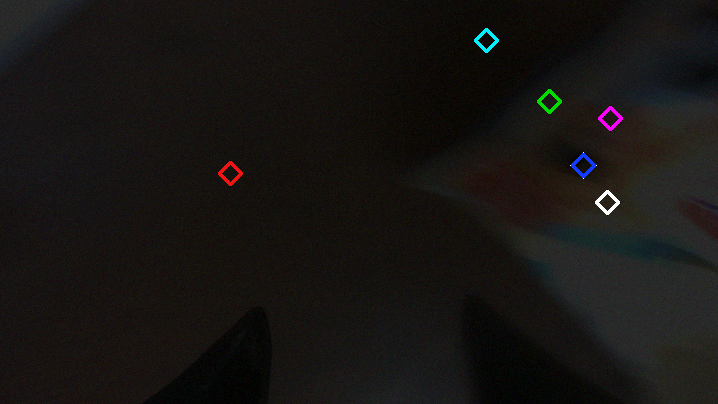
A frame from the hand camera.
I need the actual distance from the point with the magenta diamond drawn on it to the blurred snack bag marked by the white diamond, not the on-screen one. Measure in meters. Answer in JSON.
{"answer_m": 0.039}
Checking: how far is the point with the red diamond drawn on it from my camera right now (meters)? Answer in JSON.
{"answer_m": 0.225}
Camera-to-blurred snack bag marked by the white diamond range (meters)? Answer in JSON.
{"answer_m": 0.164}
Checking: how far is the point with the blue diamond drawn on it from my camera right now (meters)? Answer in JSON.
{"answer_m": 0.167}
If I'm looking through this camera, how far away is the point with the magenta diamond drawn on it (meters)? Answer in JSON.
{"answer_m": 0.165}
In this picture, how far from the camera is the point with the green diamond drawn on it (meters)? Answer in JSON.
{"answer_m": 0.173}
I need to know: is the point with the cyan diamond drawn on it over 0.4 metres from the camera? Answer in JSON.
{"answer": false}
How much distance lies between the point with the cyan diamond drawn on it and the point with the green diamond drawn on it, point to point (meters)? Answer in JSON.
{"answer_m": 0.044}
